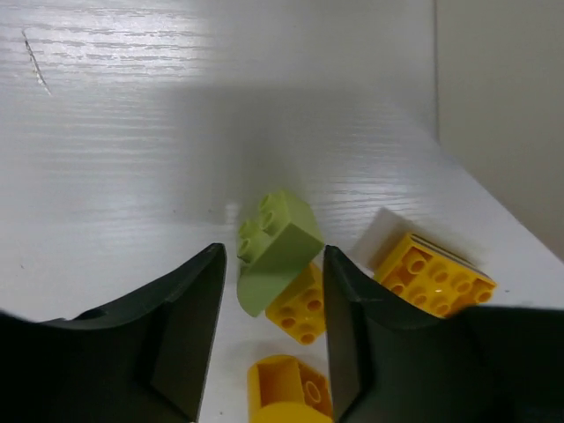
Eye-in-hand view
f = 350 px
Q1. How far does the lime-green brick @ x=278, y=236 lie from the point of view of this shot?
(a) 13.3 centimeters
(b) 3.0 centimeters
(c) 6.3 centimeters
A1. a

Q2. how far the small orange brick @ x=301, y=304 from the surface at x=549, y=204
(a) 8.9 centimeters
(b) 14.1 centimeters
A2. b

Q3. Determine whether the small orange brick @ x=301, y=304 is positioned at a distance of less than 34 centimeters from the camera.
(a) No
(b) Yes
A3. b

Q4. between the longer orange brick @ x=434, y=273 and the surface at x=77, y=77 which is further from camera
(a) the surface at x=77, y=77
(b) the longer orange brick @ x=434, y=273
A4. b

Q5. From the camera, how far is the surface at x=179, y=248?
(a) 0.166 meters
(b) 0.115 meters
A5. a

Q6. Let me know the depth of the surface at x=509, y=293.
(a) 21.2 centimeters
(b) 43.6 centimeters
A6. a

